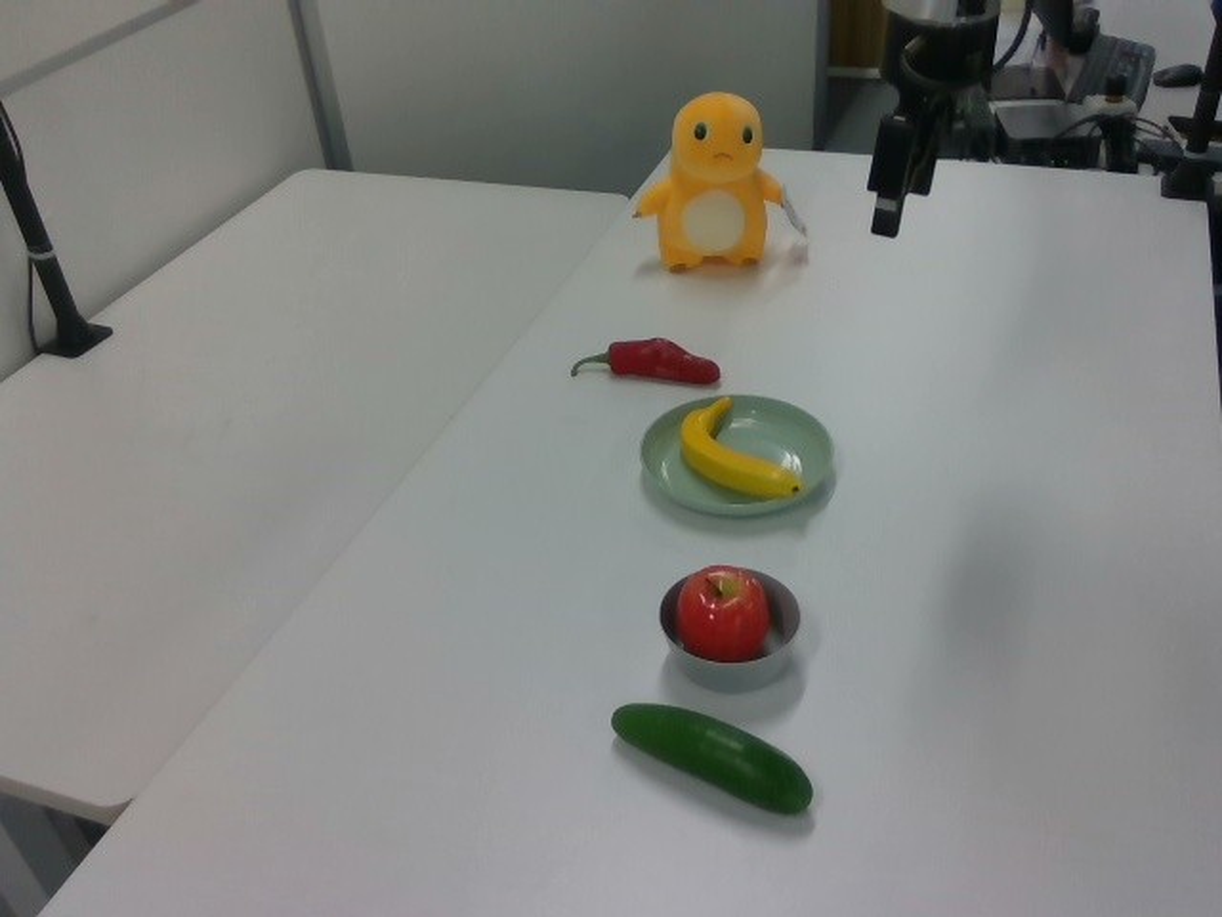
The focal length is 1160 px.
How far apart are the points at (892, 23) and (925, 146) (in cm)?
9.6
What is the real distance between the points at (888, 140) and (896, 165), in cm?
2.0
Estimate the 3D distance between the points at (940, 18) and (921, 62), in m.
0.04
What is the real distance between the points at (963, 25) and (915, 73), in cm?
4.7
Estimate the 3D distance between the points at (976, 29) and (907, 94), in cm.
6.9
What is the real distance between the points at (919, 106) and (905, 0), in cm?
8.0
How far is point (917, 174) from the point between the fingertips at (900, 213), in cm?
4.7
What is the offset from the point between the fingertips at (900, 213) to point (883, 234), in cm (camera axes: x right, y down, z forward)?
-2.3, 2.5, -3.5
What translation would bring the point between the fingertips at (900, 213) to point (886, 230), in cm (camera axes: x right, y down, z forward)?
-2.2, 2.4, -4.6
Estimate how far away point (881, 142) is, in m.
0.90
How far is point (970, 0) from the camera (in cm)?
84.7
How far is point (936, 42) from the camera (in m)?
0.87
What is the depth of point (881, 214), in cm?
94.4
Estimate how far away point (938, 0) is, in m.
0.85
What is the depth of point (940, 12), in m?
0.85
